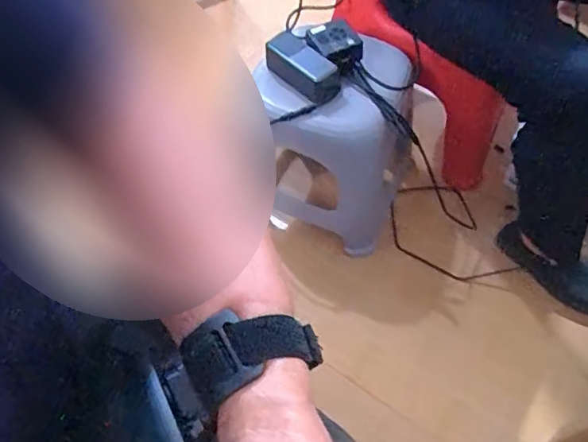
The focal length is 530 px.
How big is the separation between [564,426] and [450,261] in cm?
35.2

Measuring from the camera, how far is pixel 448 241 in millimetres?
1085

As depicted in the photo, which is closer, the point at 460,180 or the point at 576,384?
the point at 576,384

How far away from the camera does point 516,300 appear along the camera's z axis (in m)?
1.003

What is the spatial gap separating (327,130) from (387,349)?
42.4 centimetres

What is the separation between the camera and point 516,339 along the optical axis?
958mm

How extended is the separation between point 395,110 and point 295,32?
0.818 feet

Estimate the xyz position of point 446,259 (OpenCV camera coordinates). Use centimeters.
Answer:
(31.3, 7.9, 107.5)

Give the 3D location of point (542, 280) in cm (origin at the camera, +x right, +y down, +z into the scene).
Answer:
(48.1, 11.5, 101.9)

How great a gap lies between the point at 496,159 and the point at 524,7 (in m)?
0.372

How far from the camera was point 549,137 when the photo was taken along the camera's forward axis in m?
1.010

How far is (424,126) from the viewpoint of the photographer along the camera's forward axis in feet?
4.661

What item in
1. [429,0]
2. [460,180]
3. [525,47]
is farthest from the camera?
[460,180]

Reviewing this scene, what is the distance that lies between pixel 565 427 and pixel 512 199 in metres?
0.481

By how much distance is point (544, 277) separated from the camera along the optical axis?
101.9 centimetres

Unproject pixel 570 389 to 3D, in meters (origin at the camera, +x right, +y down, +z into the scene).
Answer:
(0.468, 0.285, 0.888)

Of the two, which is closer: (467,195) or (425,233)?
(425,233)

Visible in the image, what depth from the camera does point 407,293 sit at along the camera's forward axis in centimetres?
104.8

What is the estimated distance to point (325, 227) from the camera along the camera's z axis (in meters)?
1.028

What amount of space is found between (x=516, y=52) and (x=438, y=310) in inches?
19.25

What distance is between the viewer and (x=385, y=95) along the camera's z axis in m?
0.926

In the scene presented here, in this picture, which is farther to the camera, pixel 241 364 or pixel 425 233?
pixel 425 233

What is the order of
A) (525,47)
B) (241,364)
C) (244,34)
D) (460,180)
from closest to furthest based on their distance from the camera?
(241,364) → (525,47) → (460,180) → (244,34)
